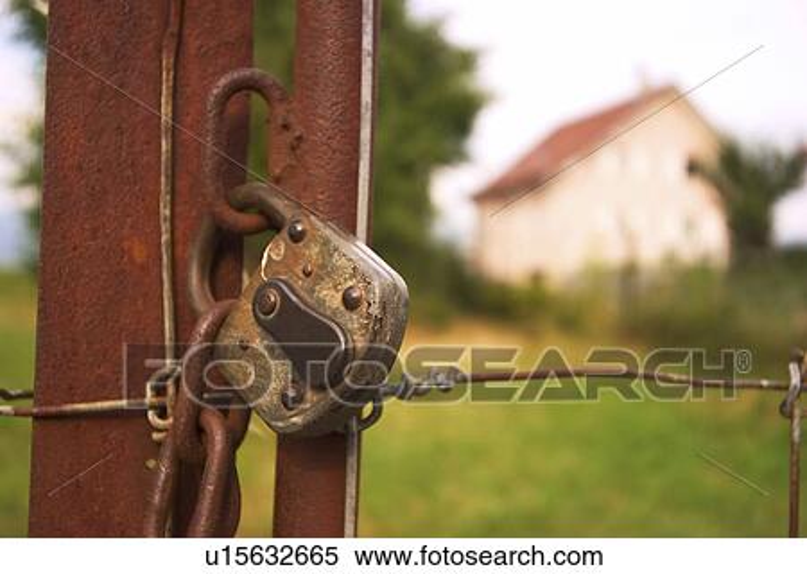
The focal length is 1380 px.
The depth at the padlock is 0.379 meters.
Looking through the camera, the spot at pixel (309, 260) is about 0.386 meters away.
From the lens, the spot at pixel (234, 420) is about 0.400 meters away.
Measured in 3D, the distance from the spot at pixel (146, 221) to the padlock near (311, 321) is 0.071 meters.
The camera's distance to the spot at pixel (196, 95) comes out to 0.419 meters.
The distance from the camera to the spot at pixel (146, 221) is 0.417 meters.
